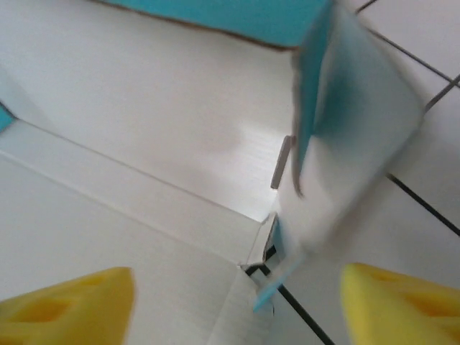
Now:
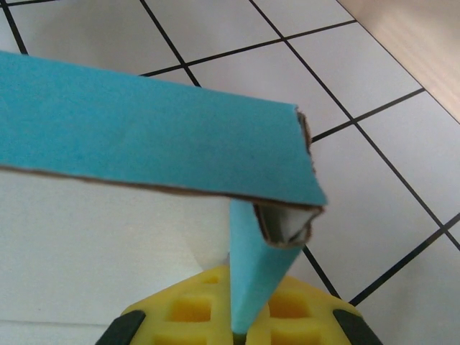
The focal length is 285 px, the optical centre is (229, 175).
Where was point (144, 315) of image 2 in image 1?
on the gripper
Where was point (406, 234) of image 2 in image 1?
[417, 94]
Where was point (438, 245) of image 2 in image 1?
[451, 96]
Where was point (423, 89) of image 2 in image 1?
out of view
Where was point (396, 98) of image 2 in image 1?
out of view
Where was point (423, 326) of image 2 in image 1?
[445, 160]
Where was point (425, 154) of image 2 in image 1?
[426, 26]
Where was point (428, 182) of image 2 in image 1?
[432, 49]
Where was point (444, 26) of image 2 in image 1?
out of view
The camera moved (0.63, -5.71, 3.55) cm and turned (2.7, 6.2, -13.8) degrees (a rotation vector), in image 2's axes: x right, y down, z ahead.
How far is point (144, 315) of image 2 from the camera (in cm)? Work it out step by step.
Same point in image 1: it moves with the camera, so can't triangulate
Depth: about 6.2 cm
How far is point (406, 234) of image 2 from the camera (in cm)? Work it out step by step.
Same point in image 1: (417, 94)
Lens distortion: small
Without the rotation = (417, 94) rotated by (-2.7, -6.2, 13.8) degrees = (385, 153)
Parallax in y = 153 - 234 = -81 px
Pixels from centre = 153 - 175 = -22 px
Depth = (focal length * move down - pixels from centre * move ahead) / parallax = (285 * (-5.71) - (-22) * 3.55) / (-81) = (-1627.35 - (-78.1)) / (-81) = -1549.25 / (-81) = 19.1 cm
